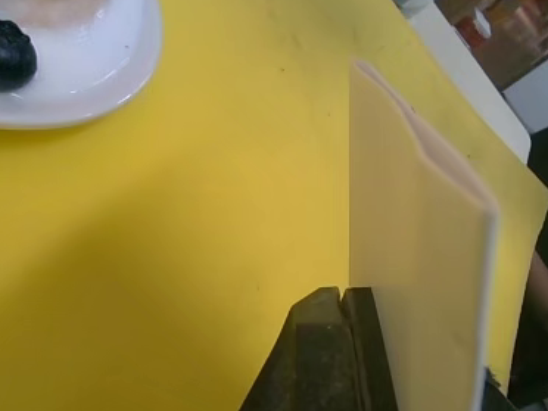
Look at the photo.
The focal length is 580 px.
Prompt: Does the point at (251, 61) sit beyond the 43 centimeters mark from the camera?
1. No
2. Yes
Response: 1

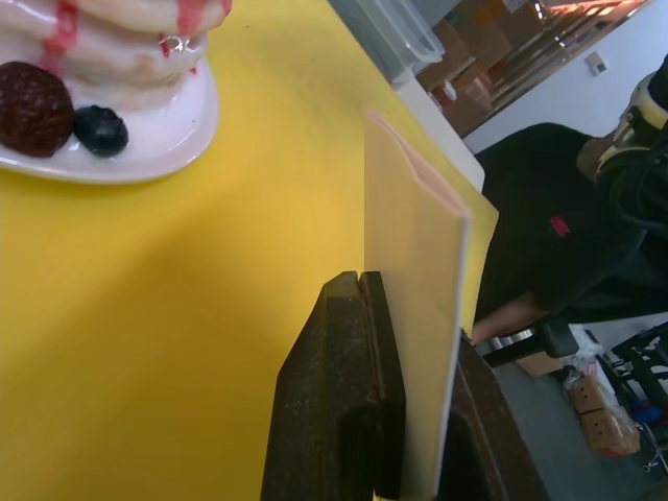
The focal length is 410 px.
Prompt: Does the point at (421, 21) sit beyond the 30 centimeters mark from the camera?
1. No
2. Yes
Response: 2

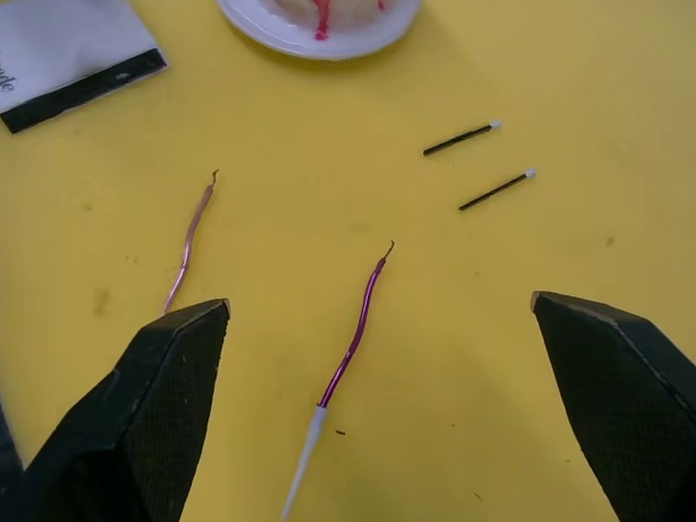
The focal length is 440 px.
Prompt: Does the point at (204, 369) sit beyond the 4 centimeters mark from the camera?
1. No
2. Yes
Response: 2

